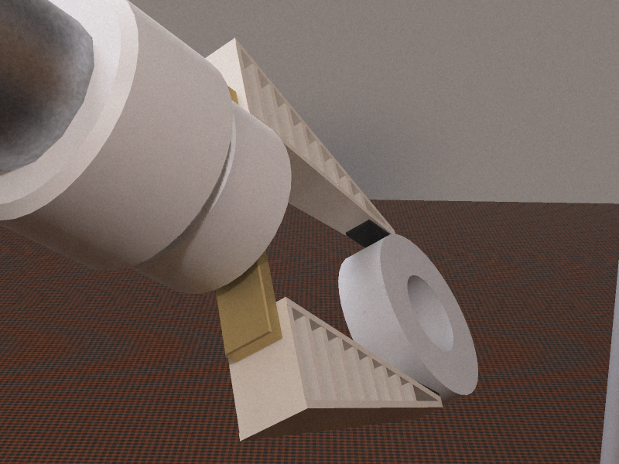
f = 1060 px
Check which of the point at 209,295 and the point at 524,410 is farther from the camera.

The point at 209,295

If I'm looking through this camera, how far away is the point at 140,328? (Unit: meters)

2.77 m

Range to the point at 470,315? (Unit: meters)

2.91 m

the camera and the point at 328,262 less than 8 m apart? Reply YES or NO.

YES

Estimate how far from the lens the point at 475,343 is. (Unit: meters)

2.70 m

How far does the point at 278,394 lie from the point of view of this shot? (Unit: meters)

0.30 m

